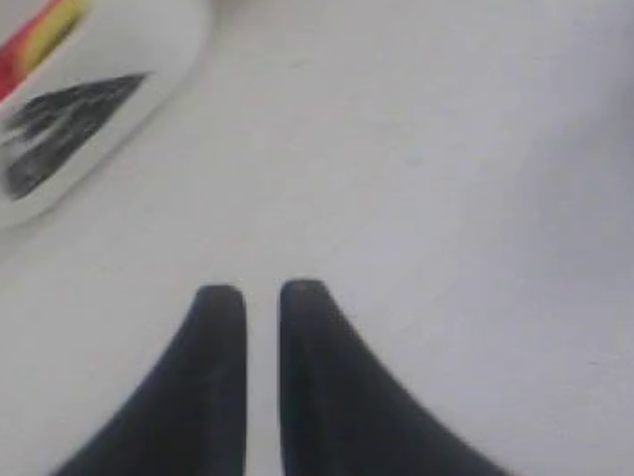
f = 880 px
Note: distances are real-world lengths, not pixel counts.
How long would a straight line from pixel (x=85, y=198) to pixel (x=370, y=264) be? A rough figure will do. -> 138 mm
Give me the direct distance from pixel (x=124, y=96) to pixel (x=415, y=205). A rough figure will do. -> 127 mm
please estimate depth for pixel (x=124, y=96)
A rough figure will do. -> 351 mm
What distance separates pixel (x=370, y=264) from the camera? A rough figure will do. -> 363 mm
i need the depth for pixel (x=415, y=205)
A rough figure will do. -> 364 mm
What depth would a depth sensor at the camera report for pixel (x=2, y=464)? A rough figure will do. -> 384 mm
